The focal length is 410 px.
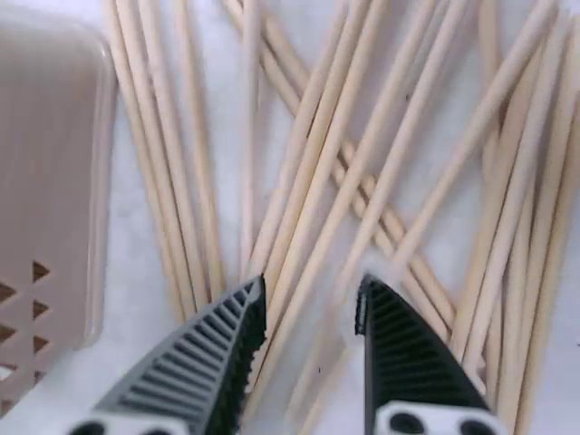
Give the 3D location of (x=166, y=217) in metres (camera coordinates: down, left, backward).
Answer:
(-0.001, 0.050, -0.167)

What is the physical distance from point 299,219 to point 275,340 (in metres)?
0.058

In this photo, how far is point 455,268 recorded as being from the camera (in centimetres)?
15.7

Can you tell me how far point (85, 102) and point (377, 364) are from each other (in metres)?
0.129

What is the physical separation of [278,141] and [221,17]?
0.047 m

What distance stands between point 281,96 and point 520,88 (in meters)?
0.079

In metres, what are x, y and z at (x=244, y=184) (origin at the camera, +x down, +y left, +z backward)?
(-0.014, 0.018, -0.160)

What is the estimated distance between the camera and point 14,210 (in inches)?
5.11

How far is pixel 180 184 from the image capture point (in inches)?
6.27

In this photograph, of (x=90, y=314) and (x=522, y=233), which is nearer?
(x=522, y=233)

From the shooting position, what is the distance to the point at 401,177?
0.493ft

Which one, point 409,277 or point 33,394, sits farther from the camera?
point 33,394

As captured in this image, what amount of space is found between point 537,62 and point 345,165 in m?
0.069

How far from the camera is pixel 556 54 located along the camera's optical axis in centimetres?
13.1

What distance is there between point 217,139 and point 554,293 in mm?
138

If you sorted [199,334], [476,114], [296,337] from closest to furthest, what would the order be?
[199,334] → [476,114] → [296,337]

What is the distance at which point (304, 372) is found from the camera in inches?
7.18

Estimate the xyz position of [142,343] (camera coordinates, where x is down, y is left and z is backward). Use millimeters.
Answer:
(59, 70, -195)

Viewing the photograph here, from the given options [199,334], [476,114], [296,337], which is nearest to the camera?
[199,334]

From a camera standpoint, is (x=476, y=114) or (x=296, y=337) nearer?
(x=476, y=114)

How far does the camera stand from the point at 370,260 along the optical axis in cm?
16.3

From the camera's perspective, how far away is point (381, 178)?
0.149m

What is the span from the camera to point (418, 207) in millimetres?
153
